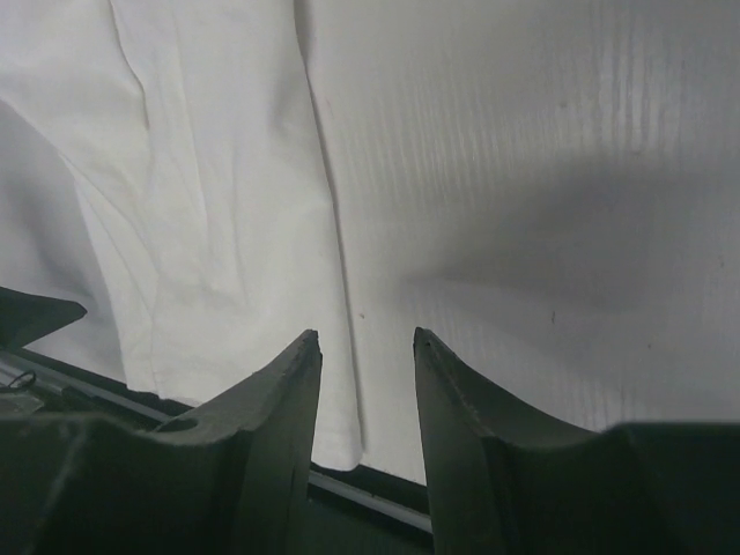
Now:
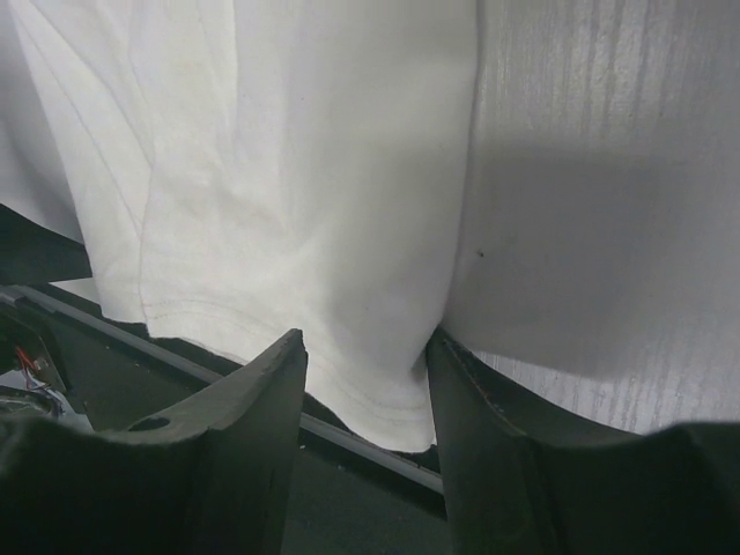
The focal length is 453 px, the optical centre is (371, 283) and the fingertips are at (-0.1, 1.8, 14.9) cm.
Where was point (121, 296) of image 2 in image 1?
[140, 370]
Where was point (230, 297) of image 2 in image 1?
[214, 363]
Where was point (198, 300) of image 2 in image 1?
[192, 366]
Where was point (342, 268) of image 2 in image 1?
[284, 333]
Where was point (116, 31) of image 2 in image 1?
[135, 190]
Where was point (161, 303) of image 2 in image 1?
[166, 371]
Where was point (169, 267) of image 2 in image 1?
[171, 343]
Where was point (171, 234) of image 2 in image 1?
[172, 319]
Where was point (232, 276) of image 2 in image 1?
[215, 347]
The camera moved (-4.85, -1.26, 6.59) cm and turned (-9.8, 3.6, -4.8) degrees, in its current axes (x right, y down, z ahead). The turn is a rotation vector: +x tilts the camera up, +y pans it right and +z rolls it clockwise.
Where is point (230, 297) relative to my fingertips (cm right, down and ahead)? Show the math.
In image 1: (214, 363)
Lens distortion: small
Without the rotation = (214, 363) rotated by (9.8, -3.6, 4.8) degrees = (181, 271)
Parallax in x = 181 − 230 = -49 px
Pixels from centre = 181 − 371 = -190 px
Depth = (focal length × move right − pixels from centre × move ahead) / parallax = (453 × (-4.85) − (-190) × 6.59) / (-49) = (-2197.05 − (-1252.1)) / (-49) = -944.95 / (-49) = 19.3 cm
Right of the camera = (x − centre x) × depth / focal length = (230 − 371) × 19.3 / 453 = -6.0 cm
Down from the camera = (y − centre y) × depth / focal length = (297 − 283) × 19.3 / 453 = 0.6 cm
From the fingertips = (right, down, depth) − fingertips = (-6.0, 0.6, 19.3) − (-0.1, 1.8, 14.9) = (-5.9, -1.2, 4.4) cm
Between the fingers? no
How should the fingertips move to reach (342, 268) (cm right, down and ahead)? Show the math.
In image 1: (284, 333)
Lens distortion: small
Without the rotation = (284, 333) rotated by (9.8, -3.6, 4.8) degrees = (254, 247)
Parallax in x = 254 − 342 = -88 px
Pixels from centre = 254 − 371 = -117 px
Depth = (focal length × move right − pixels from centre × move ahead) / parallax = (453 × (-4.85) − (-117) × 6.59) / (-88) = (-2197.05 − (-771.03)) / (-88) = -1426.02 / (-88) = 16.2 cm
Right of the camera = (x − centre x) × depth / focal length = (342 − 371) × 16.2 / 453 = -1.0 cm
Down from the camera = (y − centre y) × depth / focal length = (268 − 283) × 16.2 / 453 = -0.5 cm
From the fingertips = (right, down, depth) − fingertips = (-1.0, -0.5, 16.2) − (-0.1, 1.8, 14.9) = (-0.9, -2.3, 1.3) cm
Between the fingers? no
